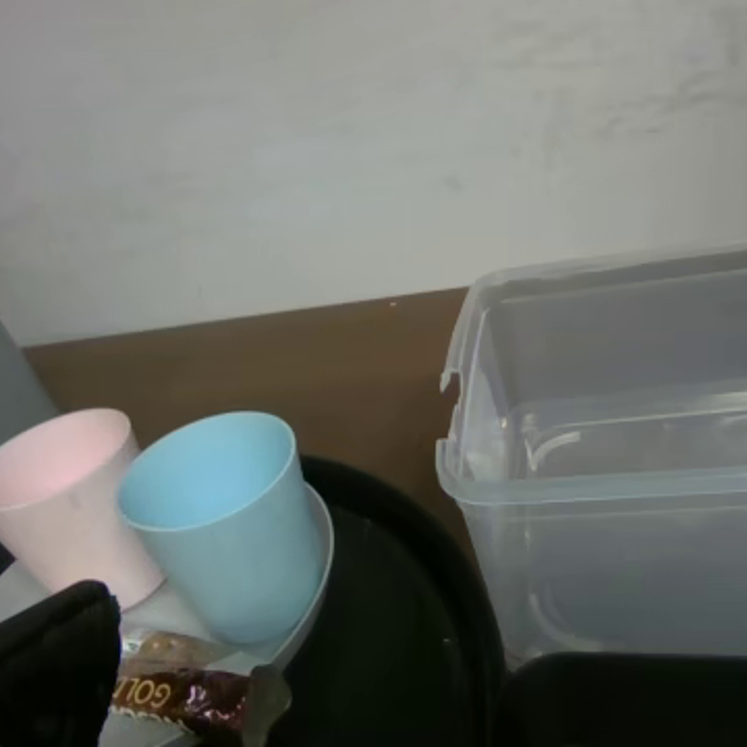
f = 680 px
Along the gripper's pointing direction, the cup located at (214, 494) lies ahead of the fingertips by 19.4 cm.
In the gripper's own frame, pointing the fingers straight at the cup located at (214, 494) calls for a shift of 10.6 cm left and 11.4 cm down.
